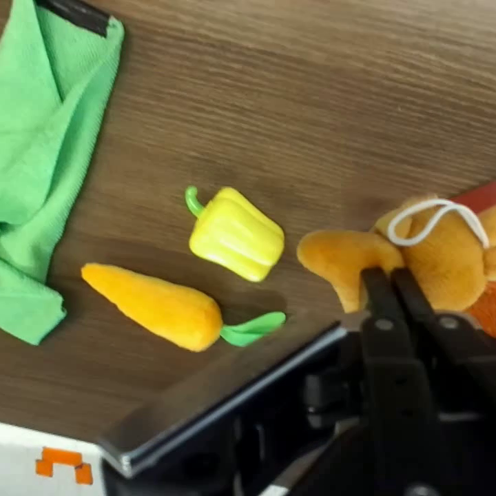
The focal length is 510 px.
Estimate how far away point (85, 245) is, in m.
0.39
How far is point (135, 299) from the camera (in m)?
0.37
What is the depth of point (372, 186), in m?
0.35
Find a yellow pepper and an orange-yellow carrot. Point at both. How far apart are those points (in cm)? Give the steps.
Yellow pepper: at (235, 240), depth ≈ 33.6 cm
Orange-yellow carrot: at (168, 307), depth ≈ 36.5 cm
Offset across the image ≈ 7.2 cm
Depth offset = 36.5 - 33.6 = 2.9 cm
Straight-line distance = √(offset across the image² + depth offset²) = √(7.2² + 2.9²) = 7.8 cm
